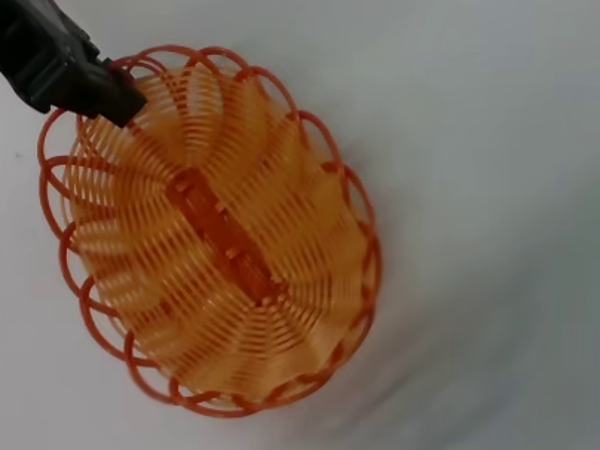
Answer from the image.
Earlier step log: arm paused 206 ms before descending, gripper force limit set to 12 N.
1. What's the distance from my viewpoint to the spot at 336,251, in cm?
33.7 centimeters
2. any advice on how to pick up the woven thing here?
Grip it gently by the looped rim so the thin weave doesn't bend or crush.
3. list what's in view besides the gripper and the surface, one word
Basket
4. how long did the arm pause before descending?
The arm paused for 206 ms before descending.
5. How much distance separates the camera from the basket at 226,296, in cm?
33.1 centimeters
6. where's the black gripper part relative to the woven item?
The black gripper part is over the woven item's rim at the upper left of the photo.
